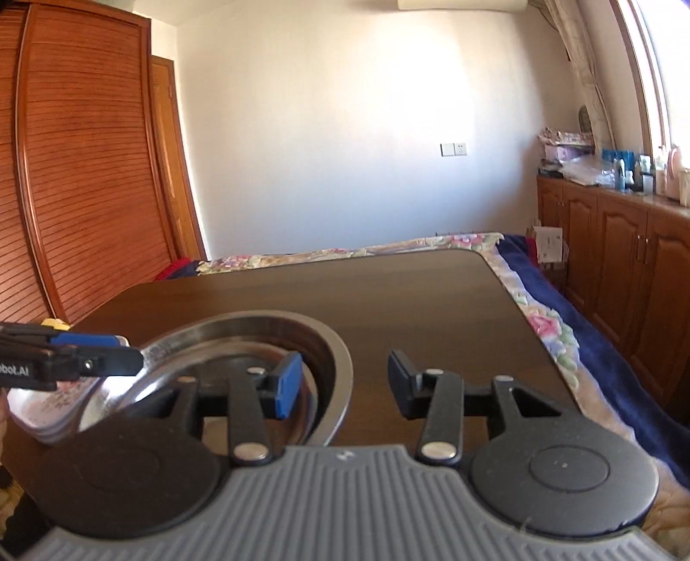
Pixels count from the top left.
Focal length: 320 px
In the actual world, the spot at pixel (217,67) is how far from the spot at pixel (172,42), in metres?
0.56

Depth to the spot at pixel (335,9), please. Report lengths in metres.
1.57

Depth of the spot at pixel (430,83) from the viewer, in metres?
1.70

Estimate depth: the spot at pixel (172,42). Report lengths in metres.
1.70

